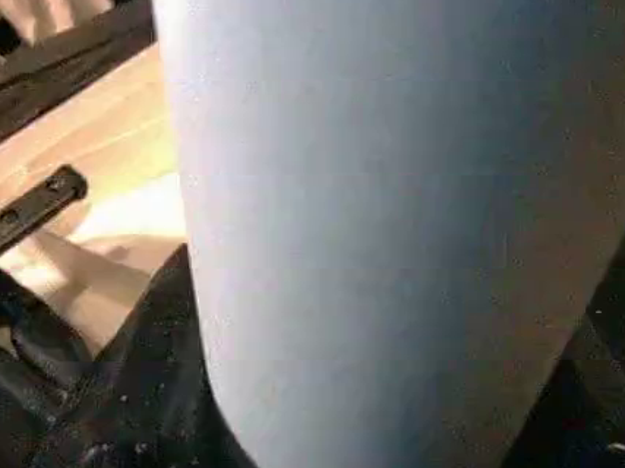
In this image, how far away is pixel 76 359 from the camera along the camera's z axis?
21.4 cm

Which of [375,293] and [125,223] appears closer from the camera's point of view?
[375,293]

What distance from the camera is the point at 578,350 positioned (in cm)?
7.9

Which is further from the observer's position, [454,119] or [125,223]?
[125,223]

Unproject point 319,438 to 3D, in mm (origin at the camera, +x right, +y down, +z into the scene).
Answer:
(1, 23, 65)

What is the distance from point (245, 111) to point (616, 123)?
2.8 centimetres

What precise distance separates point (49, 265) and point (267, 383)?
29.8cm

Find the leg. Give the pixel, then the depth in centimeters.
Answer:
(422,160), 4.4 centimeters

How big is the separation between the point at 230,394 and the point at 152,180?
0.346m

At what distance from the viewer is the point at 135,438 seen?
2.59 inches

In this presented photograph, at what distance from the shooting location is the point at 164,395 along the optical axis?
0.070 meters

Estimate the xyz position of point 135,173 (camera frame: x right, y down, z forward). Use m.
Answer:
(-0.124, -0.043, 0.404)

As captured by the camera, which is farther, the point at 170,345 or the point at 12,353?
the point at 12,353

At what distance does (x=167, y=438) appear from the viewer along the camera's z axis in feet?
0.218

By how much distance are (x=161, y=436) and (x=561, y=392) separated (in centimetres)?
5.1

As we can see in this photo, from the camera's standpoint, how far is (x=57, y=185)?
9.51 inches

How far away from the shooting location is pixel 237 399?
0.068m

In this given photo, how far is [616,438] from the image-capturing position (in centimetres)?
6.8
